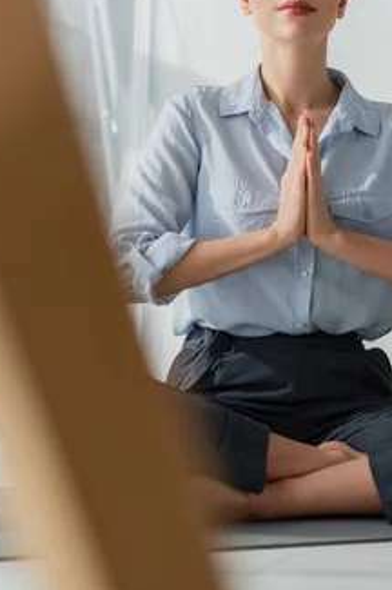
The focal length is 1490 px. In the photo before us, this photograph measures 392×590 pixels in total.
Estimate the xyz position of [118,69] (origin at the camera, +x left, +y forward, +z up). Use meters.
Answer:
(0.17, 3.37, 0.51)

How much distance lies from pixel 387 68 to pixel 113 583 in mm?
2958

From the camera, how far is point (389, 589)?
4.68 feet

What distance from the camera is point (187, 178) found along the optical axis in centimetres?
228

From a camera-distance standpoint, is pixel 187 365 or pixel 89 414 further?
pixel 187 365

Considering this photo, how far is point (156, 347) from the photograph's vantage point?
334cm

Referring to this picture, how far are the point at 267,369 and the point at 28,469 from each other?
1801 mm

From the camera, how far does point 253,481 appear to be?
6.21 feet

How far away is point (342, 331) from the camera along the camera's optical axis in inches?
86.5

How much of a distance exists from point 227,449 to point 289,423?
0.22 metres

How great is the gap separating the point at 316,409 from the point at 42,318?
1.84 m

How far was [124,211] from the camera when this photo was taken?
2639mm

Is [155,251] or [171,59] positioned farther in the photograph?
[171,59]

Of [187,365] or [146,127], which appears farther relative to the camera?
[146,127]

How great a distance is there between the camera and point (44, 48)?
0.30 meters

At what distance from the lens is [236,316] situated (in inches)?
85.9

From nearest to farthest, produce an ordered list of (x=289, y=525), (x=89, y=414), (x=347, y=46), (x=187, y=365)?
1. (x=89, y=414)
2. (x=289, y=525)
3. (x=187, y=365)
4. (x=347, y=46)

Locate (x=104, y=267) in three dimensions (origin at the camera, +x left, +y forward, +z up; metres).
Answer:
(0.02, 0.32, 0.01)

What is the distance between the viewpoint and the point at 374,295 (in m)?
2.24

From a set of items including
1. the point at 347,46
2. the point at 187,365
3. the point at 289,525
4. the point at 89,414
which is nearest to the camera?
the point at 89,414

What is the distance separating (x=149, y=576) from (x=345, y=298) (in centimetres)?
188

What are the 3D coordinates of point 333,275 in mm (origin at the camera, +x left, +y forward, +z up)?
(-205, 2222, 30)

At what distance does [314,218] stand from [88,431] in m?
1.77
